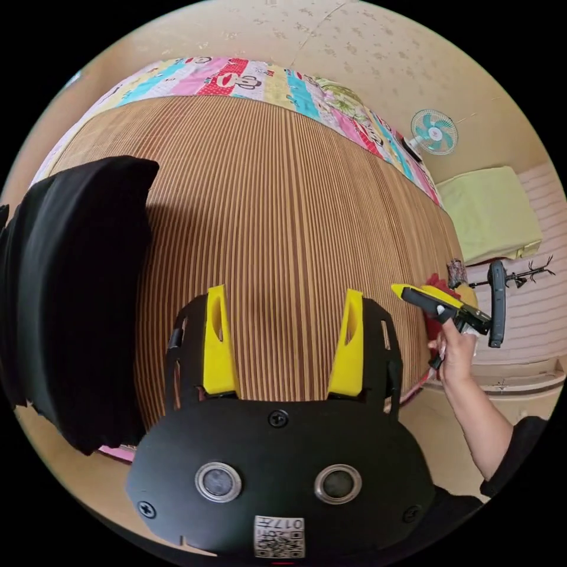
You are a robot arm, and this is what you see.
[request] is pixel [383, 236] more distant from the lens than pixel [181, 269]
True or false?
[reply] true
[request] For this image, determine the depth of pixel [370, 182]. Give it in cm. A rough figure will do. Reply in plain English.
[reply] Approximately 36 cm.
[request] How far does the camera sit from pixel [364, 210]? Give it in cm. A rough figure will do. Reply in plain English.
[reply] Maybe 33 cm.
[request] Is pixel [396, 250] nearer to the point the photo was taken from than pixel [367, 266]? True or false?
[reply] false
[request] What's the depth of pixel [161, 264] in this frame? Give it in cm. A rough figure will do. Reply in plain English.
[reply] I'd say 17 cm.
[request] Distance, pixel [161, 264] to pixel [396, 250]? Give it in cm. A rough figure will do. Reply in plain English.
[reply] roughly 47 cm
